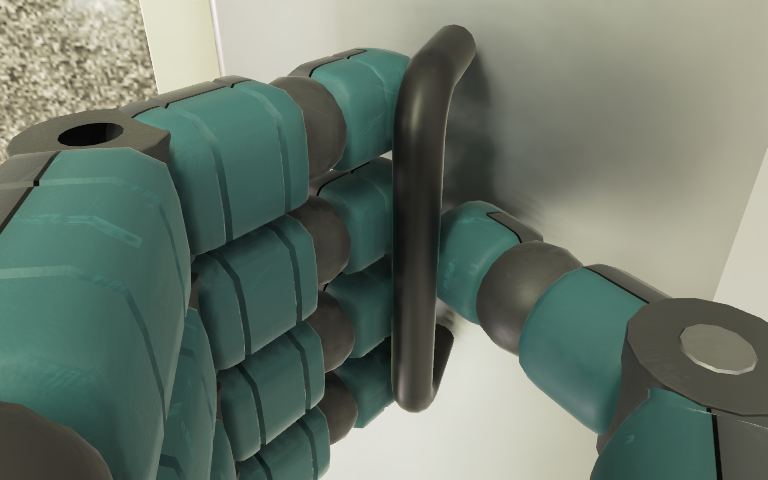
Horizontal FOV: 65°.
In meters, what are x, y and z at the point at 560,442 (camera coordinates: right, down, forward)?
(0.064, 0.073, 0.220)

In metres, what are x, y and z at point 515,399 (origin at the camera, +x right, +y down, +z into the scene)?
(0.047, 0.057, 0.217)

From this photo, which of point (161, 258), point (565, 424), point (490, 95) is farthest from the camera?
point (565, 424)

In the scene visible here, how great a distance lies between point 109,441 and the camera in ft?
0.191

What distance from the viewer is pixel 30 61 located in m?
0.461

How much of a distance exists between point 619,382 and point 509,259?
0.038 meters

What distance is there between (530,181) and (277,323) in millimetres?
84

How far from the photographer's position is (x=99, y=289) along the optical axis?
6.3 cm

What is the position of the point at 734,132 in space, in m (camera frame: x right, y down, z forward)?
(0.086, -0.026, 0.149)

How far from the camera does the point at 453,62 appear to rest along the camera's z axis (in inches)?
5.43

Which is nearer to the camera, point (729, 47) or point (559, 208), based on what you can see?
point (729, 47)

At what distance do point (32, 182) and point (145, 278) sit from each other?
0.90 inches

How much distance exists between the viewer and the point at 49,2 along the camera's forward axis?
439 mm

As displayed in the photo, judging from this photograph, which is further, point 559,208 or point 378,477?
point 378,477

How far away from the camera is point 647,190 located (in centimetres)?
16.3

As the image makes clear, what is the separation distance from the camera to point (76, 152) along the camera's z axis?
0.087m

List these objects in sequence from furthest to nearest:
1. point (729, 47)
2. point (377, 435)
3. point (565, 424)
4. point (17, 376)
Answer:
1. point (377, 435)
2. point (565, 424)
3. point (729, 47)
4. point (17, 376)

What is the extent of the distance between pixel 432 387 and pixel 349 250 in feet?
0.210

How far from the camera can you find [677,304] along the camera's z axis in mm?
123

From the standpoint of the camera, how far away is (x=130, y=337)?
64 millimetres

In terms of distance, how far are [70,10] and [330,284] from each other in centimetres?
39.6

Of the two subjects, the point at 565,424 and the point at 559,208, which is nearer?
the point at 559,208

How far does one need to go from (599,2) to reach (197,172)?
0.103 m
